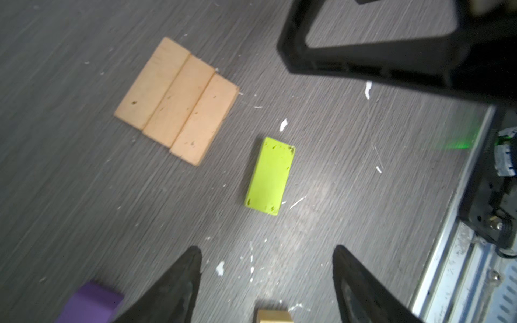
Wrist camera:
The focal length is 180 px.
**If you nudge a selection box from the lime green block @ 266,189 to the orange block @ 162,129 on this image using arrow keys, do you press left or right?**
left

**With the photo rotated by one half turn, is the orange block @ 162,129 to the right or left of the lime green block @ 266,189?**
right

